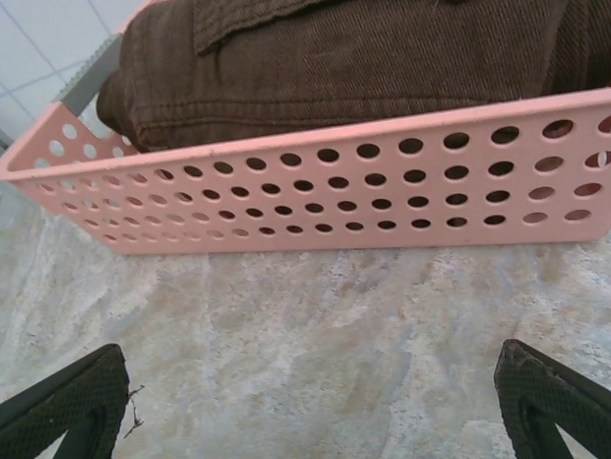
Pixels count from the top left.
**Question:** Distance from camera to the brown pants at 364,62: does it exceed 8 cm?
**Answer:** Yes.

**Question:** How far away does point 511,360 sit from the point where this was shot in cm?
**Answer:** 8.8 cm.

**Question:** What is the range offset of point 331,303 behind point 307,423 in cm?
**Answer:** 3.0 cm.

